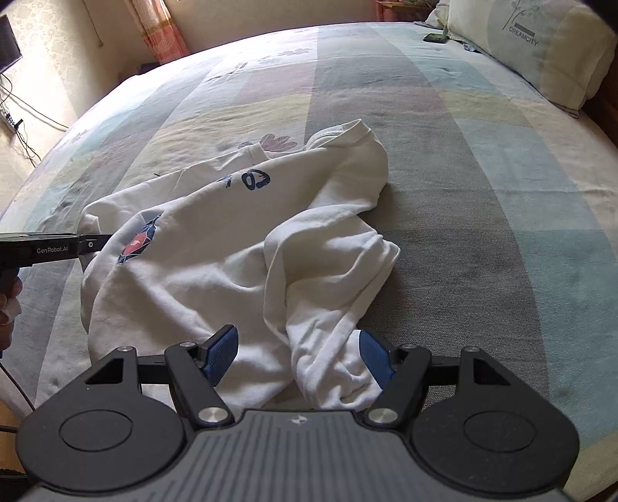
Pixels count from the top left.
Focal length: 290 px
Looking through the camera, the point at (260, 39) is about 100 centimetres away.
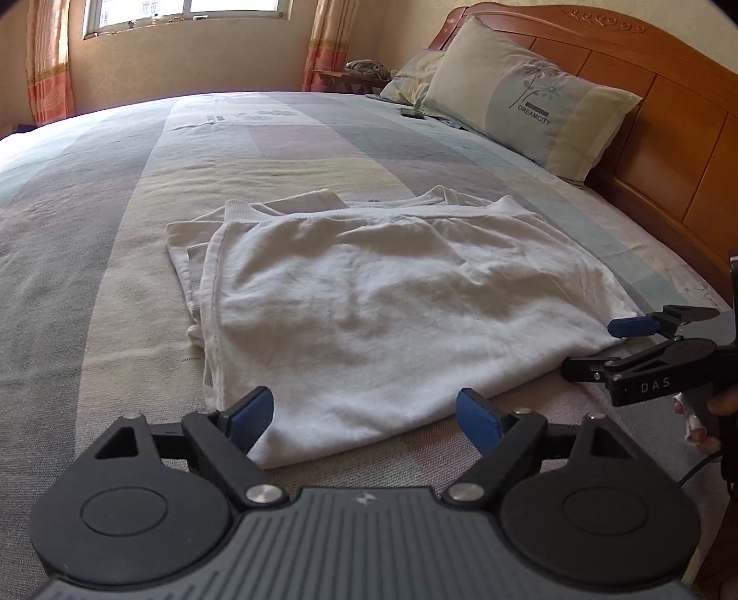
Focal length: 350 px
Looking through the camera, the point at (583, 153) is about 69 centimetres away.
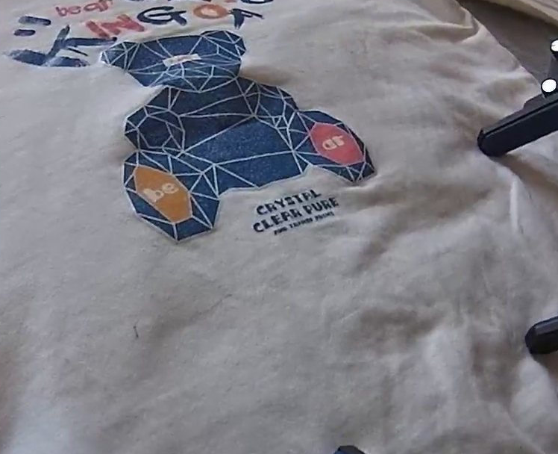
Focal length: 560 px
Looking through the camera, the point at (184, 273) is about 18 centimetres away.
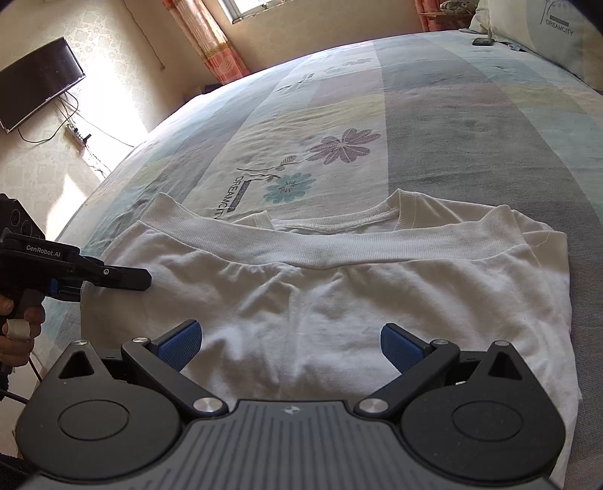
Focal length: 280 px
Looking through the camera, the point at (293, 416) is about 5 centimetres away.
